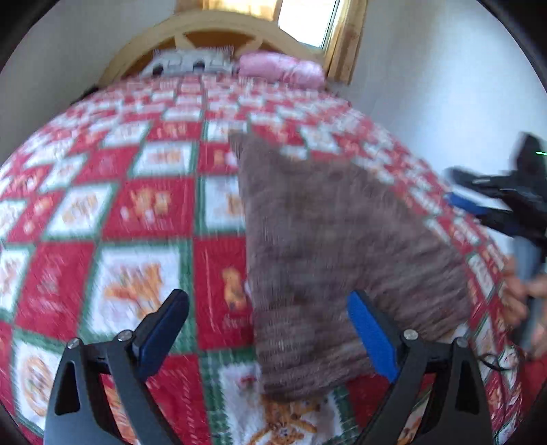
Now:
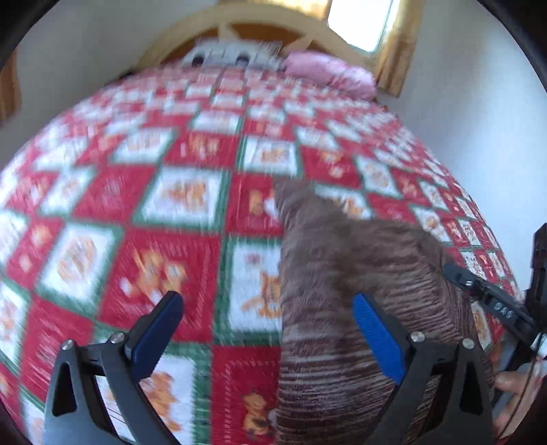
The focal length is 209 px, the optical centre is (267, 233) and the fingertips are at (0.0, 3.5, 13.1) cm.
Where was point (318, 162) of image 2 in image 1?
[268, 135]
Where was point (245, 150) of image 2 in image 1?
[207, 130]
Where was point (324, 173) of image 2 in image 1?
[274, 141]
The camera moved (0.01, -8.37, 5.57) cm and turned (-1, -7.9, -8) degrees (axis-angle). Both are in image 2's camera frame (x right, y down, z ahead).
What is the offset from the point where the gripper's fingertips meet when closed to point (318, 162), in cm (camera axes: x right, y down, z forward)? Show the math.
In image 1: (268, 135)
Lens distortion: too large to triangulate
Depth ≈ 31.0 cm
Right of the camera ≈ 8.2 cm
Down from the camera ≈ -11.2 cm
From the fingertips = (right, down, depth) - fingertips = (8.2, -11.2, 31.0) - (0.0, 3.5, 13.1) = (8.2, -14.7, 17.9) cm
Between the fingers? no
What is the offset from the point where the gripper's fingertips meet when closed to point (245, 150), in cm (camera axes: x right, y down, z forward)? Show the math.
In image 1: (207, 130)
Lens distortion: too large to triangulate
Depth ≈ 29.2 cm
Right of the camera ≈ -3.2 cm
Down from the camera ≈ -12.3 cm
From the fingertips = (right, down, depth) - fingertips = (-3.2, -12.3, 29.2) - (0.0, 3.5, 13.1) = (-3.2, -15.8, 16.1) cm
Between the fingers? no
